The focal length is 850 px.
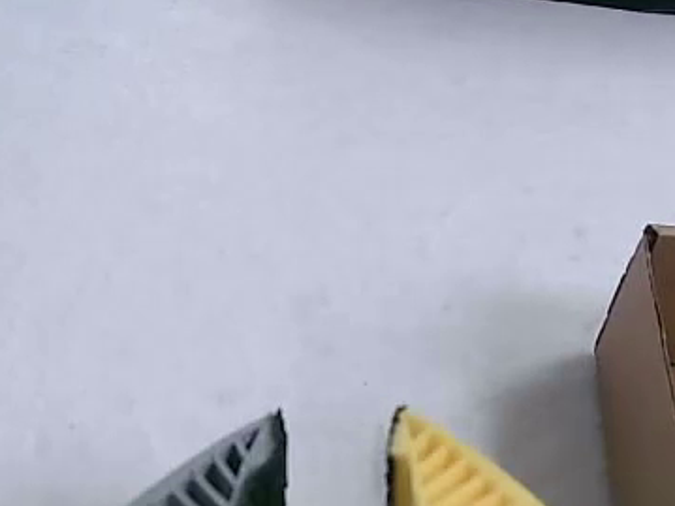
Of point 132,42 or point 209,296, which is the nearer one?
point 209,296

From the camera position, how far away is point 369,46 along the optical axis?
1.277ft

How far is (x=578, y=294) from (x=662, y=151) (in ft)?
0.310

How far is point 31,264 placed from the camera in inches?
10.94

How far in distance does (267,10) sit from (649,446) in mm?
280

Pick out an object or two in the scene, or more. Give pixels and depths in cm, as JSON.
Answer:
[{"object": "bare white table", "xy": [126, 153], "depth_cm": 32.3}, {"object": "box wall", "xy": [636, 380], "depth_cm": 22.3}]

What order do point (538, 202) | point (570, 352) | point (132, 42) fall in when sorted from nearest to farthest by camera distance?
point (570, 352), point (538, 202), point (132, 42)

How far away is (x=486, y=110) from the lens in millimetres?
358

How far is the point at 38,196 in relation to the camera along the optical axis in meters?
0.301

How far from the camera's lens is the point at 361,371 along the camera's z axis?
0.255 meters

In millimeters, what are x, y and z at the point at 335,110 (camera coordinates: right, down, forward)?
(-1, -59, 352)

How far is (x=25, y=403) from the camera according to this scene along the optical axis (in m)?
0.239

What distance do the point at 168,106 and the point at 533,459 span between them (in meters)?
0.203

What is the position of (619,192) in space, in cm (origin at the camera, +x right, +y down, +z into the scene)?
(10.8, -2.3, 32.2)

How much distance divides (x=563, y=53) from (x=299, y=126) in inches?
5.38

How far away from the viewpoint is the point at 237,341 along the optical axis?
26.1cm

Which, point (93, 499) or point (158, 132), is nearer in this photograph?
point (93, 499)

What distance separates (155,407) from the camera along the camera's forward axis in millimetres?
241
